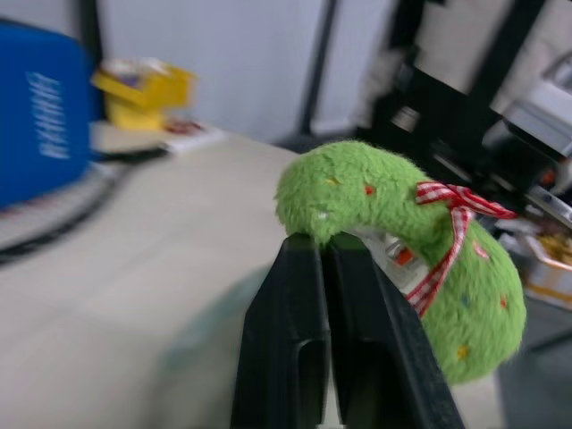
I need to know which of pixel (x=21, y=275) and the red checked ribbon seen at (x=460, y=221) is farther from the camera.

pixel (x=21, y=275)

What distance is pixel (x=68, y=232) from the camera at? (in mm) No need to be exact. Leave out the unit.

380

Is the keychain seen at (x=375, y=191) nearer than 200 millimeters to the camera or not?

yep

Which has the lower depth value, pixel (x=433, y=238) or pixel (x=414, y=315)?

pixel (x=414, y=315)

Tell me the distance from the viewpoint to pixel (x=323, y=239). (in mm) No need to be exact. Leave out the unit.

92

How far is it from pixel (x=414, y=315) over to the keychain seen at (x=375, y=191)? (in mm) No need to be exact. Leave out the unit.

47

